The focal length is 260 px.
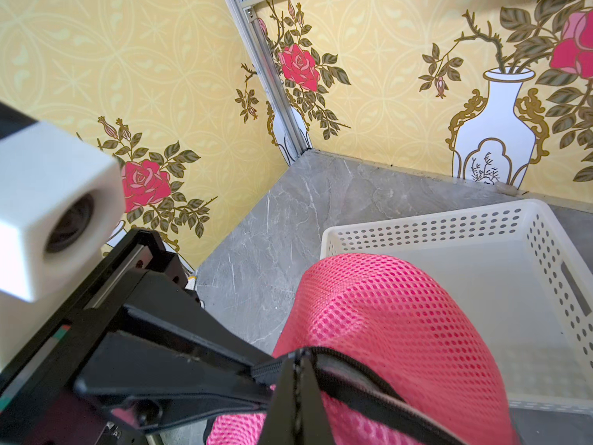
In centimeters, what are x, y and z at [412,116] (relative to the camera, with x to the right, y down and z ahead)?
(24.8, -21.1, 56.9)

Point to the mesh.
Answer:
[394,331]

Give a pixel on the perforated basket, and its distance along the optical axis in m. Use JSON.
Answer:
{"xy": [557, 311], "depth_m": 0.368}

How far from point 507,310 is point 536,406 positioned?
120 millimetres

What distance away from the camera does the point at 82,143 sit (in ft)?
0.253

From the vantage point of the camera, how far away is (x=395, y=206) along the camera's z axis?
593 mm

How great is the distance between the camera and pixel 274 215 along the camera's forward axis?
0.718 meters

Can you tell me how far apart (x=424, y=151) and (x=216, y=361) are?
2.037 ft

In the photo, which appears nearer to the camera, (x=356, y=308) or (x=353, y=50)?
(x=356, y=308)

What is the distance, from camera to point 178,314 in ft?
0.396

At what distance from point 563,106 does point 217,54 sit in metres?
0.677

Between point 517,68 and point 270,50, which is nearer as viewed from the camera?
point 517,68

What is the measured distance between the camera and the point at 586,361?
1.047 feet

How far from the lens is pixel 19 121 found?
0.068 m

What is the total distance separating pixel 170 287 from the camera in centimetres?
12.8

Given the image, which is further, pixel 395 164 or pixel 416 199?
pixel 395 164

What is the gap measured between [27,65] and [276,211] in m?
0.534

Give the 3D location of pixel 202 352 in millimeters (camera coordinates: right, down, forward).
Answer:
(-44, 57, 123)

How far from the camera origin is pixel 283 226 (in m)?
0.679
